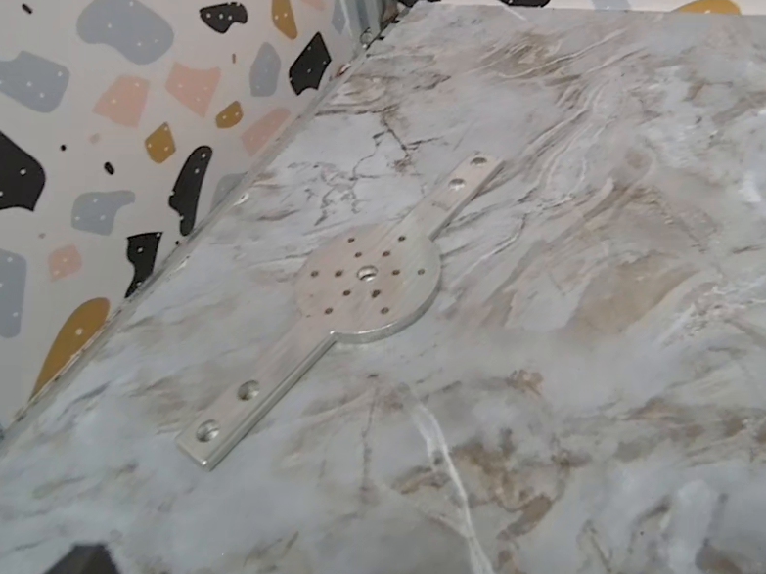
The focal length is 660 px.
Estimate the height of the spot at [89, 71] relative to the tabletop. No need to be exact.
Around 7 cm
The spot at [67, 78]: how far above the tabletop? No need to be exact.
Around 7 cm
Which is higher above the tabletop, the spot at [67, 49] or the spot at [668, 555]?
The spot at [67, 49]
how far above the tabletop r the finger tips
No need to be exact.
Around 11 cm
